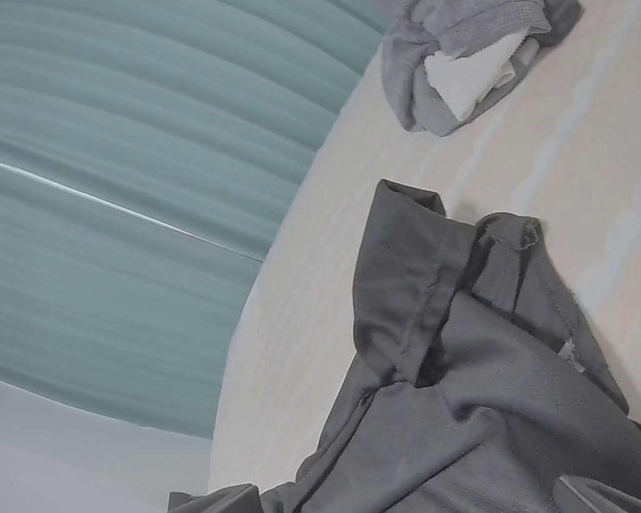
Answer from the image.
Seen from the camera, the point at (251, 197) lies at a depth of 62.4 inches.
In the real scene, the point at (534, 505) and the point at (321, 213) are separated by 25.1 inches, point to point.
In this image, the depth of the point at (245, 90) is roughly 54.3 inches.
The point at (296, 457) appears at a camera distance of 13.2 inches.
With the point at (484, 151) set to zero depth, the point at (321, 213) sits at 17.9 inches.
